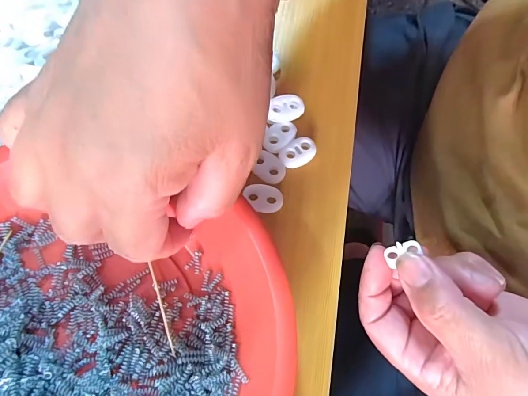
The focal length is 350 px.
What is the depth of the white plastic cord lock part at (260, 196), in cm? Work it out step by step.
Opposite edges: (242, 195), (282, 195)
Actual span: about 2.2 cm
Apparent span = 282 - 242 = 40 px
Distance from the camera = focal length * actual span / apparent span = 350 * 2.2 / 40 = 19.3 cm
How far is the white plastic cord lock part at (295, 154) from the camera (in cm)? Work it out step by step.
Opposite edges: (283, 163), (313, 141)
Actual span: about 2.1 cm
Apparent span = sqrt((313 - 283)^2 + (163 - 141)^2) = 37 px
Distance from the camera = focal length * actual span / apparent span = 350 * 2.1 / 37 = 19.9 cm
